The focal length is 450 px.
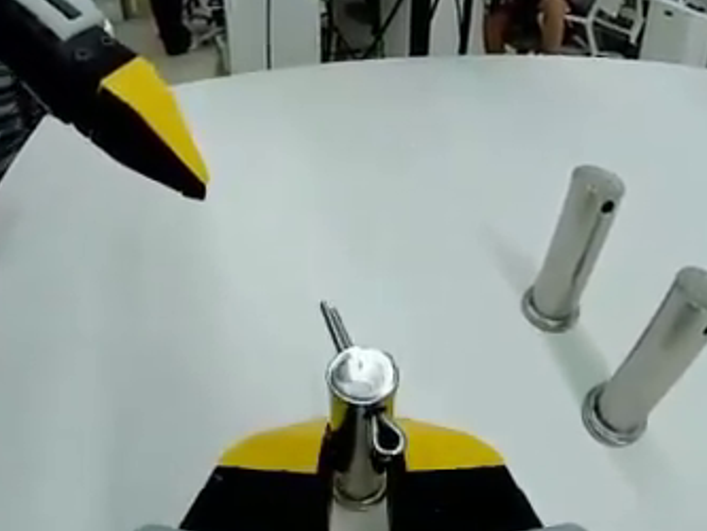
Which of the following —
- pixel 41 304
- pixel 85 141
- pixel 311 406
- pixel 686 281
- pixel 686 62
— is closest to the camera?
pixel 686 281

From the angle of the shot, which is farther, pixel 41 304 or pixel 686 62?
pixel 686 62

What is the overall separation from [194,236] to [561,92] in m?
0.36

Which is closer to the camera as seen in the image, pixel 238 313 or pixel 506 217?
pixel 238 313

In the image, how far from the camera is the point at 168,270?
0.632 ft

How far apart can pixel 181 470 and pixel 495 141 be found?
27.1 centimetres

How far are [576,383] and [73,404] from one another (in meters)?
0.18

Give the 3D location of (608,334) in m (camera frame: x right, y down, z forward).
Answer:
(0.106, 0.031, 0.165)

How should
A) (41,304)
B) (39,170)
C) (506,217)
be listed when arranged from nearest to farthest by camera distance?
(41,304) < (506,217) < (39,170)

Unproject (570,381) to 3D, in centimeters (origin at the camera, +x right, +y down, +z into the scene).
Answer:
(8.0, 4.4, 15.0)

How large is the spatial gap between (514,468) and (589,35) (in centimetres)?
236.7

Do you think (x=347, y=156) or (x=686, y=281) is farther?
(x=347, y=156)

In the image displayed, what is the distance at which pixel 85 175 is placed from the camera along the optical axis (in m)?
0.26

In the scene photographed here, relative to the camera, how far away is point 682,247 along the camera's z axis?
0.677 ft

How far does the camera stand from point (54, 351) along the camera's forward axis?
15.3 centimetres

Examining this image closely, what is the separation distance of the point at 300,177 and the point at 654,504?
23.4 centimetres

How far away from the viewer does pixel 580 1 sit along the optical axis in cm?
178.4

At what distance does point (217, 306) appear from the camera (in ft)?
0.58

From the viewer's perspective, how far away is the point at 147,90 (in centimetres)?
11.6

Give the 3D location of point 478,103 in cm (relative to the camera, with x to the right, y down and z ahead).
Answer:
(10.5, -13.3, 34.5)

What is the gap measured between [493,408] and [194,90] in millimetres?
359

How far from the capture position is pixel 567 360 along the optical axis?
0.515 feet

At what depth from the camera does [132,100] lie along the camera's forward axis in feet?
0.36
